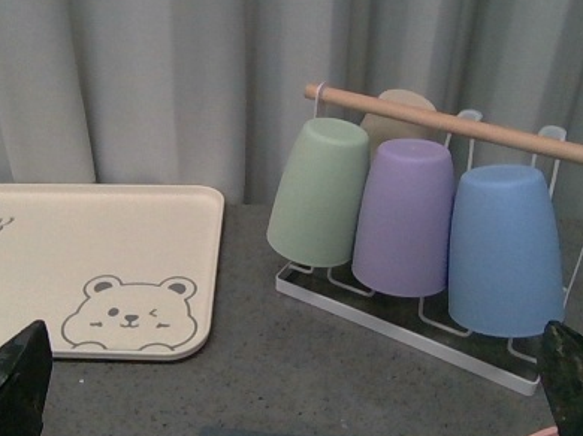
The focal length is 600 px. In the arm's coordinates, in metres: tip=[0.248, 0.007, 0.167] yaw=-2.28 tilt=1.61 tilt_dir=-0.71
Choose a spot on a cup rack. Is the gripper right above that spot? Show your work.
Cup rack: pixel (405, 327)
Where the gripper would land: below the picture
Gap right in the picture ≈ 0.126 m
Gap up in the picture ≈ 0.311 m
Picture right, in the arm's axes = (cos(yaw), sin(yaw)) = (cos(-2.28), sin(-2.28)) = (-0.651, -0.759)
Picture up, in the arm's axes = (-sin(yaw), cos(yaw)) = (0.759, -0.651)
Move = gap right × picture right + gap up × picture up = 0.126 × (-0.651, -0.759) + 0.311 × (0.759, -0.651) = (0.154, -0.298) m
New position = tip + move = (0.248, 0.007) + (0.154, -0.298) = (0.402, -0.291) m
Length of the move = √(0.154² + (-0.298)²) = 0.335 m
Lined up (within 0.02 m)? 0.335 ≥ 0.02, so no
